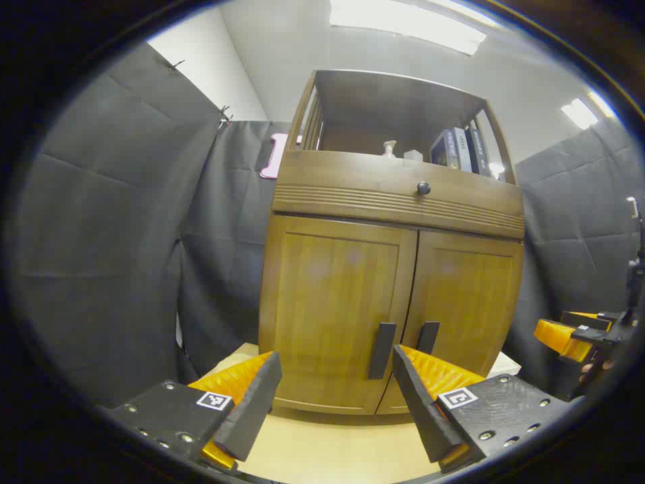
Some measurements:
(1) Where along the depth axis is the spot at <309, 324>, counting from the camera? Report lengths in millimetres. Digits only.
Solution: 401
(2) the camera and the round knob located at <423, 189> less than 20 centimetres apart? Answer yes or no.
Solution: No
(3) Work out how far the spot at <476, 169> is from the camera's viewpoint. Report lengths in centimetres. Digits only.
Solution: 52.2
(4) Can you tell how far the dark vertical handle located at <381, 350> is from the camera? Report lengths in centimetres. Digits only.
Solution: 36.5
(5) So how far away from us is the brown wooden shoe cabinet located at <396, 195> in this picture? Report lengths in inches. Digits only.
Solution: 15.9
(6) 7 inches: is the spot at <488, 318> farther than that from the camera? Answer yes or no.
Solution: Yes
